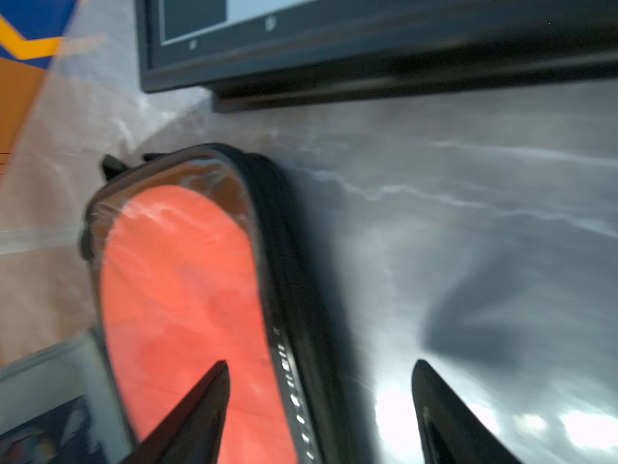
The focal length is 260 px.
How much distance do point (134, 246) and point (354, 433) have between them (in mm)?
150

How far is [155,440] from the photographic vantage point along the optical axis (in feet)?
0.212

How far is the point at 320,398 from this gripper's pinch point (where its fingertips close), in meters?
0.015

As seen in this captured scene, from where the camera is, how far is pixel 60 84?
0.256 m

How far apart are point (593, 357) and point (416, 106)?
0.309ft

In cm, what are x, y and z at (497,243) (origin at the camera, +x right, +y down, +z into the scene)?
(6.4, 0.3, 8.6)

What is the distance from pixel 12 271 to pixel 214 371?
570mm

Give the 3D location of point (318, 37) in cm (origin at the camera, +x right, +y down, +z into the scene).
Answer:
(0.3, -5.1, 7.2)

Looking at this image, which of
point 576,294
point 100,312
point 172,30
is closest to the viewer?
point 576,294

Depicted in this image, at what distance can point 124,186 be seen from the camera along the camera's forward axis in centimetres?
15.1

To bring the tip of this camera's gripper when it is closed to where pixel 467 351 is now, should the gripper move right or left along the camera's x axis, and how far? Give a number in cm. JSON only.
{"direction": "right", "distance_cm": 5.5}

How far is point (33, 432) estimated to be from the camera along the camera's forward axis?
0.230 m

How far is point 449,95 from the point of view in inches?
3.40

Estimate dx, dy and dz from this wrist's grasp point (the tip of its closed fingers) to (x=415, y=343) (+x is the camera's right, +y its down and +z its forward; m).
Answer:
(0.039, -0.006, 0.010)

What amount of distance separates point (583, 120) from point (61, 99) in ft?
1.244

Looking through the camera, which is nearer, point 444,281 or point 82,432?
point 444,281

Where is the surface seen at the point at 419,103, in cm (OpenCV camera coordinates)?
(4.0, -4.3, 9.2)

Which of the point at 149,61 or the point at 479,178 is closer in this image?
the point at 479,178

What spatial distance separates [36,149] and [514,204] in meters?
0.453

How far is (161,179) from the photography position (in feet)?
0.427

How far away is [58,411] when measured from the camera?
0.251 m

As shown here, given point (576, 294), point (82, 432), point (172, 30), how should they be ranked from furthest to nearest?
point (82, 432) > point (172, 30) > point (576, 294)

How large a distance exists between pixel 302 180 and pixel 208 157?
4.2 centimetres

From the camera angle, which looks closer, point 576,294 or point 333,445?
point 576,294

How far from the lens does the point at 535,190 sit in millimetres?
78

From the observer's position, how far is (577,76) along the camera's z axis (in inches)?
2.71

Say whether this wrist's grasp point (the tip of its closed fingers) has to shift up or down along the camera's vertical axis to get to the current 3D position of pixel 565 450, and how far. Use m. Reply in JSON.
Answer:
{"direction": "down", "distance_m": 0.020}
